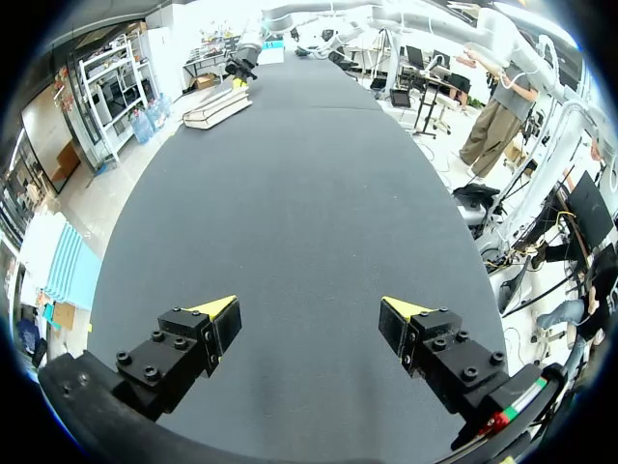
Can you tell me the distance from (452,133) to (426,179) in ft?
9.116

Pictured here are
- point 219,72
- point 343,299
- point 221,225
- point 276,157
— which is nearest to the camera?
point 343,299

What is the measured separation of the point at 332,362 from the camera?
0.614 feet

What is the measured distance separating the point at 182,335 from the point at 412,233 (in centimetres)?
30.5

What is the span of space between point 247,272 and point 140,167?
2.566 m

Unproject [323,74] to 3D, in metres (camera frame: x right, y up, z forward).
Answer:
(0.080, 0.821, 0.850)

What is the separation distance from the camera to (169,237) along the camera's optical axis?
28.0 cm

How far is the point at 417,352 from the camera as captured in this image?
0.063 metres

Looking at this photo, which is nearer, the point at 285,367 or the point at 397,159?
the point at 285,367

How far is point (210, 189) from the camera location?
0.339 metres

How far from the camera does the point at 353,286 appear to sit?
0.782 ft

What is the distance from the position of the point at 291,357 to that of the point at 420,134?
8.241ft

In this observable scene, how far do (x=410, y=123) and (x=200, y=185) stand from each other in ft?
6.916

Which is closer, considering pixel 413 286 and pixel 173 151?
pixel 413 286

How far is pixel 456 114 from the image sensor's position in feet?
8.747

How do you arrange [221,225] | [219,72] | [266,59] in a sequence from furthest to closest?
1. [219,72]
2. [266,59]
3. [221,225]

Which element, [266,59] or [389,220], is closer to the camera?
[389,220]

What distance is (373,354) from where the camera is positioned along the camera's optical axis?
0.624ft

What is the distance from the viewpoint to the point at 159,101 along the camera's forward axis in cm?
220.2

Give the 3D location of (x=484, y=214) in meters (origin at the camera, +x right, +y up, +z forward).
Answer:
(1.023, 0.096, 0.863)

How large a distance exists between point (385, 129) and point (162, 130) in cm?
335.0

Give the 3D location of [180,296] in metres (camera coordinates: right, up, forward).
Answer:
(-0.173, -0.089, 0.226)

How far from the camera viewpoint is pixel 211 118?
48.3 centimetres
